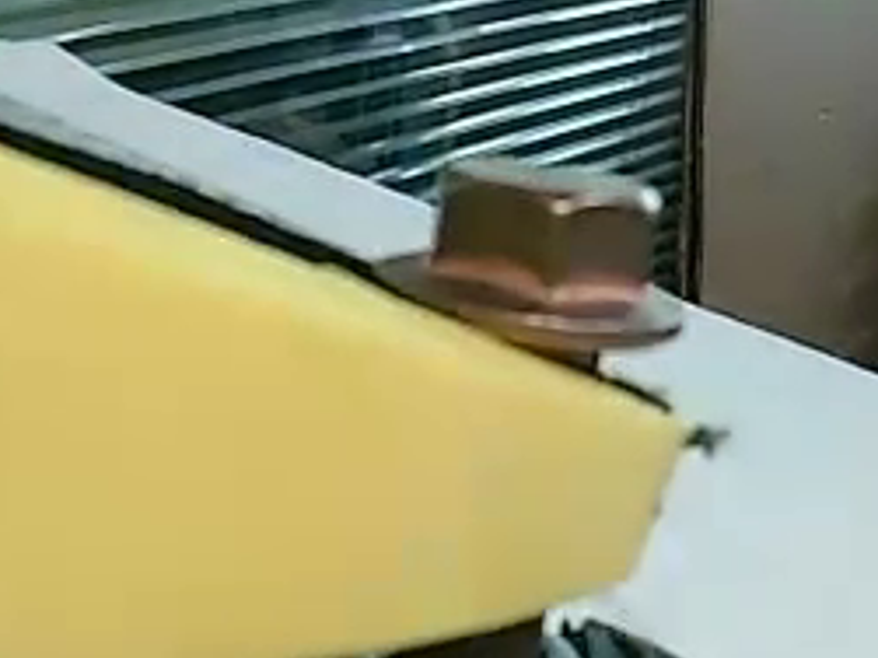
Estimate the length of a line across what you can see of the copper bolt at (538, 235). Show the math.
Real span ≈ 1.2 cm
Endpoints: (525, 343), (547, 169)
Span in pixels = √((547 - 525)² + (343 - 169)²) = 175 px
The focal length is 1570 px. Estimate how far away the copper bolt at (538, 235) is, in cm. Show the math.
Distance from the camera = focal length · real span / span in pixels = 1570 · 1.2 / 175 = 10.8 cm
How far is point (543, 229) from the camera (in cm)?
10.2
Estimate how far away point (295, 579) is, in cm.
8.5
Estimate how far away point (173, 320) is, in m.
0.07
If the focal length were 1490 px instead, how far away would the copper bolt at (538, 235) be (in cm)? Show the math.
Distance from the camera = focal length · real span / span in pixels = 1490 · 1.2 / 175 = 10.2 cm
